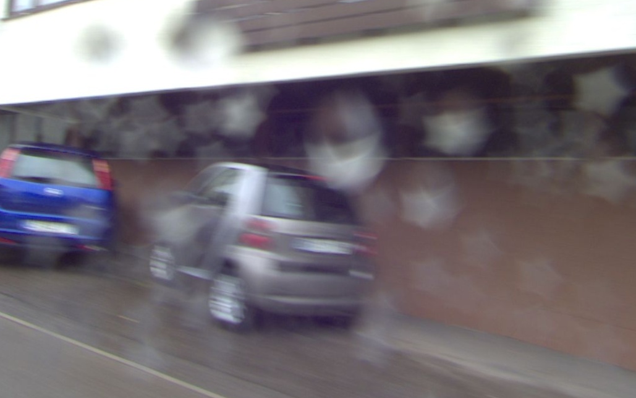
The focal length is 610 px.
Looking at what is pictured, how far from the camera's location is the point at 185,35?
293 inches

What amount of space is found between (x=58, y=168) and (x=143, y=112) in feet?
10.4

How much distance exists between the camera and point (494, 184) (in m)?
7.21

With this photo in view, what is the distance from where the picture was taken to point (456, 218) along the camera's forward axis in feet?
24.4

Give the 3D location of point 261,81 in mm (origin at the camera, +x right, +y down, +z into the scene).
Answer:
(-647, -1274, 6782)

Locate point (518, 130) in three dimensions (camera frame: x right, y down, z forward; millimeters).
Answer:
(2312, -766, 7237)

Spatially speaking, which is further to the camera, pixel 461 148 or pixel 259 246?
pixel 461 148

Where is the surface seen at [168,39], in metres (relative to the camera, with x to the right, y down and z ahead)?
(-1.91, -1.95, 7.60)

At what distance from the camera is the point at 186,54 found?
7.41 m

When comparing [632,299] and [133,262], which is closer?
[632,299]

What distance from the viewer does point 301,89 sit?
697 centimetres

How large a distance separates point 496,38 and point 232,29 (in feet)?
9.68

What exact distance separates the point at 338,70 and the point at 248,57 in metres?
1.23

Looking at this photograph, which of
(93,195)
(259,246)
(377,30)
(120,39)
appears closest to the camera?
(259,246)

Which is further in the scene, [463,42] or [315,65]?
[315,65]

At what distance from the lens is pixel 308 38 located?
252 inches

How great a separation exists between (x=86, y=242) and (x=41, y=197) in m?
0.71

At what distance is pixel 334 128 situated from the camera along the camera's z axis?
8380mm

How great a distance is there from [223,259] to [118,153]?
5466mm

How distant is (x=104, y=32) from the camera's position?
8239mm

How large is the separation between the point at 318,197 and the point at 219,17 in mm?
2574

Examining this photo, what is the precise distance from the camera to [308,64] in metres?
6.50

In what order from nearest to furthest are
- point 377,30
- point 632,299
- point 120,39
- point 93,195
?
point 377,30
point 632,299
point 93,195
point 120,39
